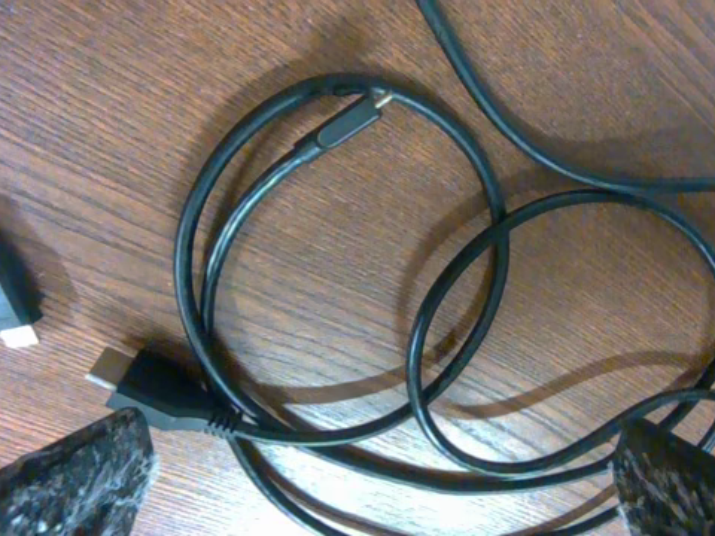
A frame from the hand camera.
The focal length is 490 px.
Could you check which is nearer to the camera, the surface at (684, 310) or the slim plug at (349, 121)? the slim plug at (349, 121)
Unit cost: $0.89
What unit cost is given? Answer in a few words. $0.89
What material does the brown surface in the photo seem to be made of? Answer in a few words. Wood, or a wood-look finish
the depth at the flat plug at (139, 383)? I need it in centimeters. 16.2 centimetres
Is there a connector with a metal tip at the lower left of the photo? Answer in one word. Yes
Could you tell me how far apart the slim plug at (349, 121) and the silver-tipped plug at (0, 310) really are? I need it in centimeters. 11.9 centimetres
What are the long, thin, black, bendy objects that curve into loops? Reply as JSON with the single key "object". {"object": "cables"}
